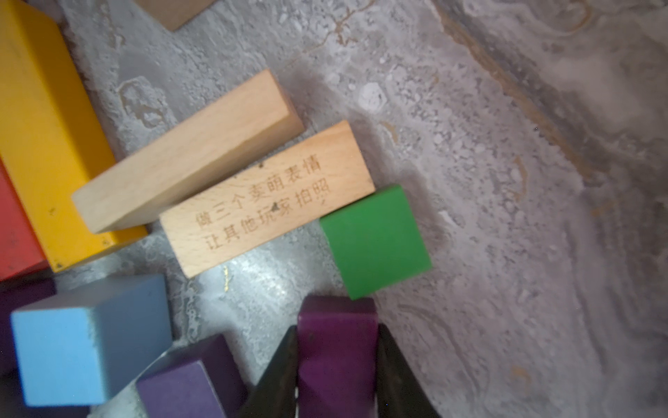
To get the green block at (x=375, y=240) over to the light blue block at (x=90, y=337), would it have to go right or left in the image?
Left.
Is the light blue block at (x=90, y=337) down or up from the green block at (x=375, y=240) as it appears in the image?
Down.
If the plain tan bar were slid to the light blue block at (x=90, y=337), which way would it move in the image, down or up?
Down.
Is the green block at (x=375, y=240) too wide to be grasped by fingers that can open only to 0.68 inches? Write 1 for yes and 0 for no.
1
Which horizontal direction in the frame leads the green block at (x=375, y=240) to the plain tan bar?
Left.
